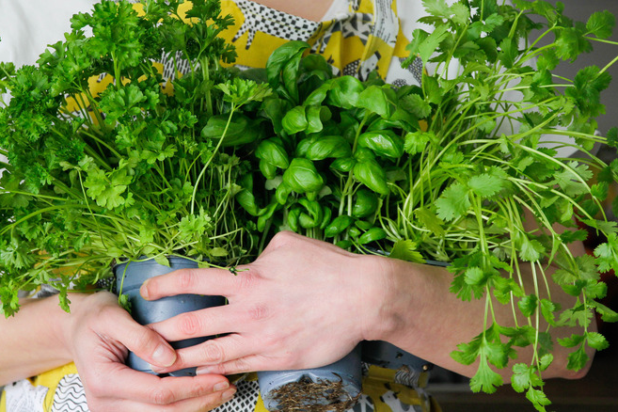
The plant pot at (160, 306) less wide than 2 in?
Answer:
Nope
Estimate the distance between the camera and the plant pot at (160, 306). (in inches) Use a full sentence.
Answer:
The distance from the camera to the plant pot at (160, 306) comes out to 22.6 in.
